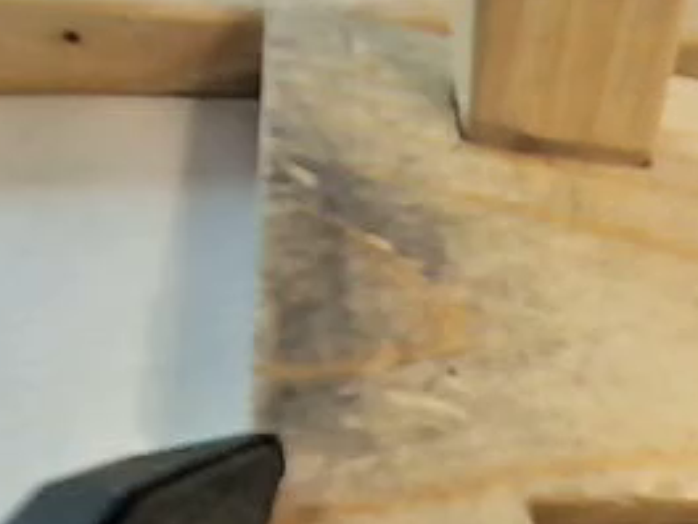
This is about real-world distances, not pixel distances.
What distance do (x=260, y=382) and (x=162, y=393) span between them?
1.37 inches

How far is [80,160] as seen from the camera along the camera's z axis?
6.82 inches

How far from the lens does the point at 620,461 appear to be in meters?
0.11

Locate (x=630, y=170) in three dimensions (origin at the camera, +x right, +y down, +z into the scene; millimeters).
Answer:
(53, -18, 153)

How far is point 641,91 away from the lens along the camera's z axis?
5.75 inches

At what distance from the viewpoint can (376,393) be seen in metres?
0.11

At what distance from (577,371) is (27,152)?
0.369 ft

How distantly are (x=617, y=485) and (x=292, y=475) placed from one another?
45mm

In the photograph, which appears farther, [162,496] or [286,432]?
[286,432]

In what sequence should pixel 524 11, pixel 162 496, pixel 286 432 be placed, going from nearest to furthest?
pixel 162 496 < pixel 286 432 < pixel 524 11

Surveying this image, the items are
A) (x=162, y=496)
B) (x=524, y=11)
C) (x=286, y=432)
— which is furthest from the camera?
(x=524, y=11)

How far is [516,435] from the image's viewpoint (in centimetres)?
10.8

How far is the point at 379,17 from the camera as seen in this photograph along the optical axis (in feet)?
0.59

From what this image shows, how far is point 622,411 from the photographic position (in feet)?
0.37

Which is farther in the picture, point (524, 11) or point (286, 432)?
point (524, 11)

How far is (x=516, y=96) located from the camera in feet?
0.48

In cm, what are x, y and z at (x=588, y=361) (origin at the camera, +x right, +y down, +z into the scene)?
(3.6, 1.4, 11.9)

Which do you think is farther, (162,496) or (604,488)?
(604,488)

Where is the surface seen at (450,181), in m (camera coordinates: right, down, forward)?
(0.018, -0.014, 0.143)

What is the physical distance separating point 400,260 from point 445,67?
0.05 m

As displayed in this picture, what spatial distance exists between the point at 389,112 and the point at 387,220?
1.08 inches

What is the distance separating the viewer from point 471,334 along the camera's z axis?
0.12m

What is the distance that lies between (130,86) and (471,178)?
0.265ft
